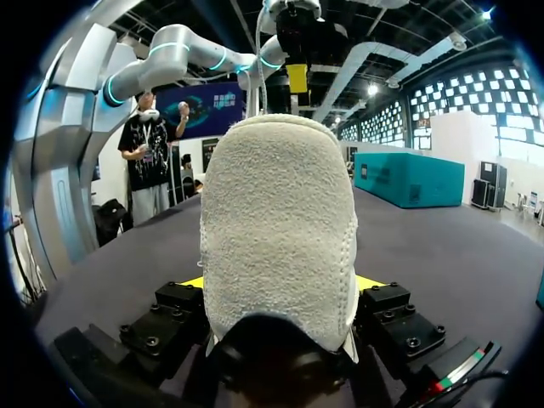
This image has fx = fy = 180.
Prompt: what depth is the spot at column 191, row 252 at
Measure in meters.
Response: 0.219 meters, roughly.

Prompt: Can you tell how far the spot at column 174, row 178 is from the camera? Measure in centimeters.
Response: Approximately 217.3 centimeters.

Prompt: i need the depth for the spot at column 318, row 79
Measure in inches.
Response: Estimated at 202.3 inches.

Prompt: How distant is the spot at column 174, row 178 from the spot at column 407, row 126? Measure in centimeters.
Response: Approximately 711.4 centimeters.

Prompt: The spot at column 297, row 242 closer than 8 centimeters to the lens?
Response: yes

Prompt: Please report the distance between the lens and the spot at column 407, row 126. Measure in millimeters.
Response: Roughly 4855 millimeters.

